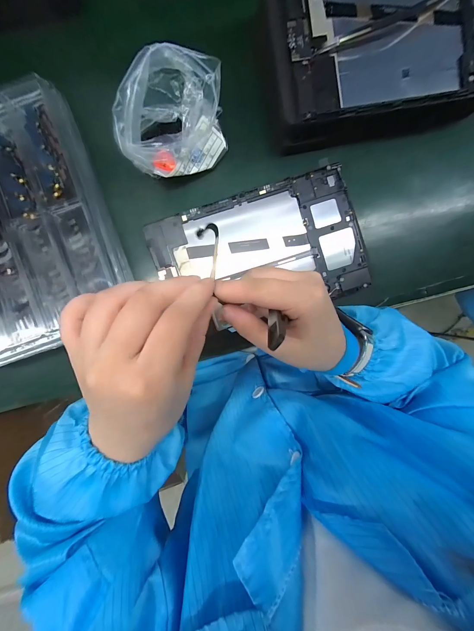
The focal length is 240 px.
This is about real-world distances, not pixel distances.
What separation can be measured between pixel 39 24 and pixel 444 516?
2.055 ft

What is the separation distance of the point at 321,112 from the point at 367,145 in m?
0.128

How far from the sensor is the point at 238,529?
0.701ft

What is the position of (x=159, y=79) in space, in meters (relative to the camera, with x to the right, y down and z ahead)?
(-0.082, -0.250, 0.257)

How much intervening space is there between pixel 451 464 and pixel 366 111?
0.331 meters

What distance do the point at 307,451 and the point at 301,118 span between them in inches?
13.26

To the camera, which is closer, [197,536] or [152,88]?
[197,536]

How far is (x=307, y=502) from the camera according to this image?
7.96 inches

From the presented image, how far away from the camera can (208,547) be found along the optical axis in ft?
0.646

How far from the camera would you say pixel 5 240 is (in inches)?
10.32

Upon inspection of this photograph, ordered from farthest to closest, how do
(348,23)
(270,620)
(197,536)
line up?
(348,23) > (197,536) > (270,620)

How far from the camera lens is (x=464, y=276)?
1.040ft

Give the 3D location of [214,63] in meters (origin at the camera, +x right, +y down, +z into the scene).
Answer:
(-0.022, -0.252, 0.242)

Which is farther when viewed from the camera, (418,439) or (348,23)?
(348,23)

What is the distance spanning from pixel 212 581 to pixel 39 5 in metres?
0.609

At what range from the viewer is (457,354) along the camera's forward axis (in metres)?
0.267

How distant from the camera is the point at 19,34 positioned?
11.86 inches

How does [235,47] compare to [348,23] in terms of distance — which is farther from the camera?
[235,47]

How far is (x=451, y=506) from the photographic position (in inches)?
6.33

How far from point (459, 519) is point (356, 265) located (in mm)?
235

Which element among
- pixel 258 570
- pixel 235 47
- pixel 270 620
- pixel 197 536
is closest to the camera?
pixel 270 620

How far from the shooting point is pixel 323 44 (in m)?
0.245

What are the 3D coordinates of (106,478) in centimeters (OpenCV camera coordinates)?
(-8.9, 11.1, 16.6)
